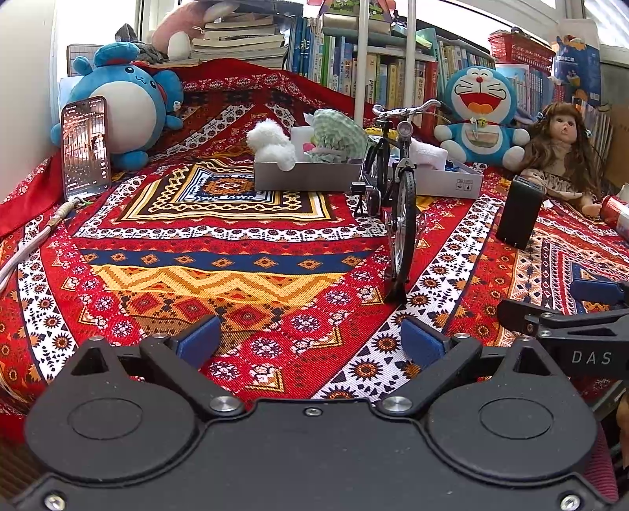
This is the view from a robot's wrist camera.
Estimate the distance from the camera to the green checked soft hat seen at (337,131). The depth of the green checked soft hat seen at (337,131) is 13.0 inches.
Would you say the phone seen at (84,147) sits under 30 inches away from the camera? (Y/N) Y.
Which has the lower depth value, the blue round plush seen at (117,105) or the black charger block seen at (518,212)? The nearer to the camera, of the blue round plush seen at (117,105) and the black charger block seen at (518,212), is the black charger block.
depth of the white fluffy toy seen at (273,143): Seen from the camera, the white fluffy toy seen at (273,143) lies at a depth of 13.2 inches.
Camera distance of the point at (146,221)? From the lens, the point at (146,221) is about 10.6 inches away.
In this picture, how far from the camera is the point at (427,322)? The depth of the point at (427,322) is 6.7 inches.
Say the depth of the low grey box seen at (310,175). The low grey box seen at (310,175) lies at roughly 13.1 inches from the camera.
